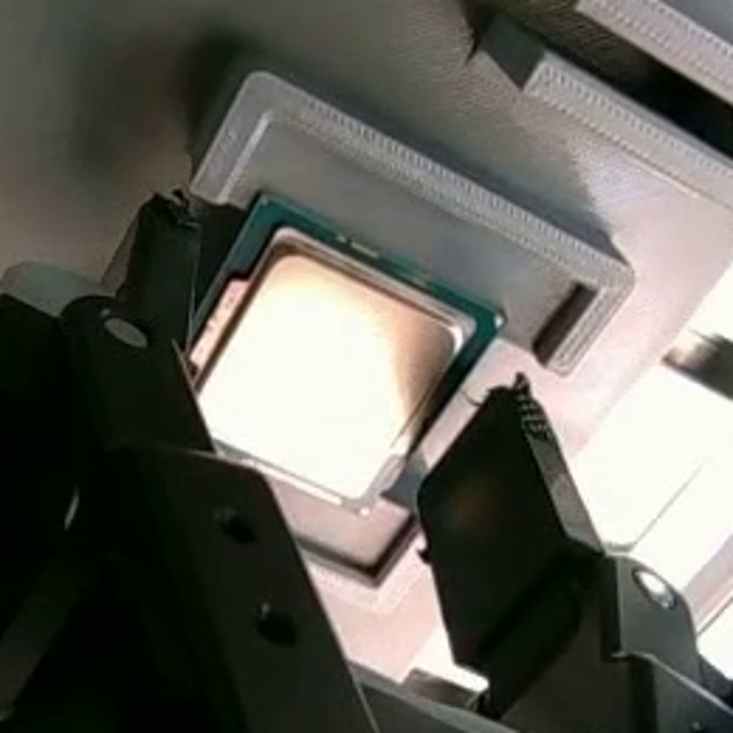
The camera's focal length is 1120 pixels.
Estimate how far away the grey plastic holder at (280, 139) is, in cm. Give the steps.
Real size ≈ 5.8 cm
Edge pixels: (216, 125), (607, 320)
Apparent size = √((607 − 216)² + (320 − 125)²) = 437 px
Distance from the camera = focal length × real size / apparent size = 1120 × 5.8 / 437 = 14.9 cm
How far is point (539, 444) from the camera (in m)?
0.140
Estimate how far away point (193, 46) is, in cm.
14.3
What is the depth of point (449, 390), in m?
0.153
